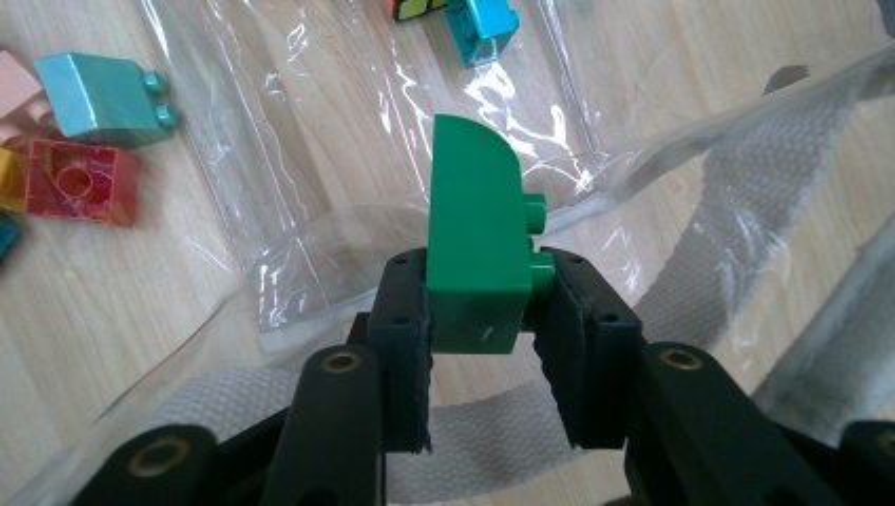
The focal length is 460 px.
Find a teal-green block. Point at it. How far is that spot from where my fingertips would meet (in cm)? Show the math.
Where the fingertips would meet: at (483, 280), depth ≈ 11.2 cm
Teal-green block: at (112, 112), depth ≈ 18.4 cm
Forward = object depth − fingertip depth = 18.4 − 11.2 = 7.2 cm
Right of the fingertips ≈ -14.4 cm
Down from the fingertips ≈ -6.3 cm
Distance = √(forward² + right² + down²) = √(7.2² + (-14.4)² + (-6.3)²) = 17.3 cm
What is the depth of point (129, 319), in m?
0.208
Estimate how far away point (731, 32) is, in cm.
27.5
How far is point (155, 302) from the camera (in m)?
0.210
